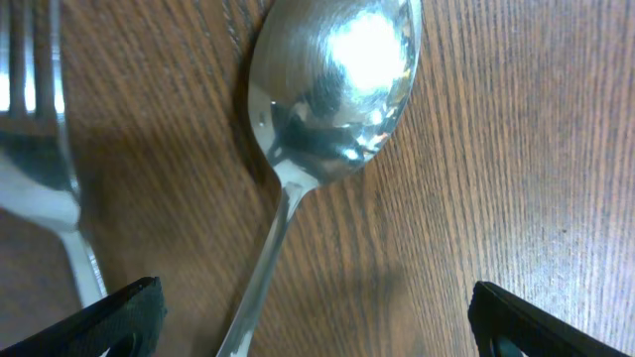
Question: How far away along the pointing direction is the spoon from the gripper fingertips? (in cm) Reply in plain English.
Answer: The spoon is 1.8 cm ahead.

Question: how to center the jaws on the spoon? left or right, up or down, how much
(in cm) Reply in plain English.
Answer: I'd say 0.6 cm right and 6.6 cm up.

